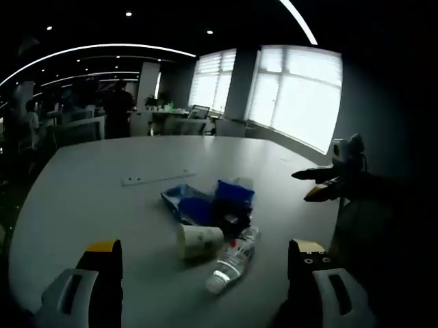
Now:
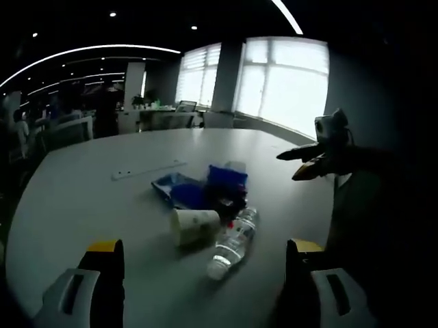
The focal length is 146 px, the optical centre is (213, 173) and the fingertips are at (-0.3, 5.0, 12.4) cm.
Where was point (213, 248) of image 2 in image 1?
[214, 263]
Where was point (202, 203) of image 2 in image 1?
[208, 218]
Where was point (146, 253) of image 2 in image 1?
[151, 262]
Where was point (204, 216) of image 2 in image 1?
[209, 233]
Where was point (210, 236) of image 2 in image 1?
[213, 253]
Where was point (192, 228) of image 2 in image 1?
[197, 245]
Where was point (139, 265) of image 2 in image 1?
[143, 273]
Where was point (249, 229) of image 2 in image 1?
[250, 248]
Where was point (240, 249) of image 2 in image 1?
[239, 267]
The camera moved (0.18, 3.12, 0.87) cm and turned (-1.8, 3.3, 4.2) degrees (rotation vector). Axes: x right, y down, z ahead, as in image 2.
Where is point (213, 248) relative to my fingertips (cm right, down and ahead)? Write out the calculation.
Match in image 1: (214, 263)
Lens distortion: too large to triangulate
Depth by eye ≈ 26.8 cm
Right of the camera ≈ 0.0 cm
Down from the camera ≈ 15.3 cm
From the fingertips = (right, down, depth) − fingertips = (0.0, 15.3, 26.8) − (-0.3, 5.0, 12.4) = (0.3, 10.3, 14.4) cm
Between the fingers? no
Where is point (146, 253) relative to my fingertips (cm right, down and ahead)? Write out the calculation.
Match in image 1: (151, 262)
Lens distortion: too large to triangulate
Depth by eye ≈ 23.2 cm
Right of the camera ≈ -13.0 cm
Down from the camera ≈ 15.7 cm
From the fingertips = (right, down, depth) − fingertips = (-13.0, 15.7, 23.2) − (-0.3, 5.0, 12.4) = (-12.7, 10.7, 10.8) cm
Between the fingers? no
